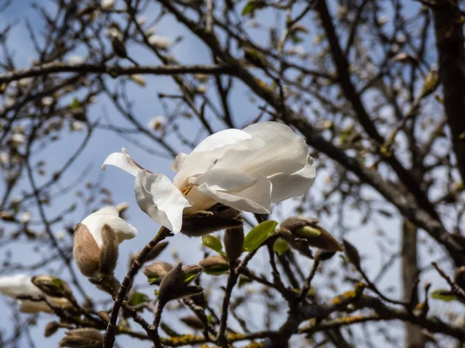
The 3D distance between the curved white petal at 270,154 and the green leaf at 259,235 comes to 78 millimeters.
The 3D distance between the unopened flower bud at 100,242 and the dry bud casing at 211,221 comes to 83 millimeters.
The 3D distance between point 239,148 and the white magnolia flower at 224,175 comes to 15 millimeters.
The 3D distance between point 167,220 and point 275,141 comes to 65 millimeters.
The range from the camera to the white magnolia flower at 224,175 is 291 millimeters.
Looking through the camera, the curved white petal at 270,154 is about 314 millimeters away.
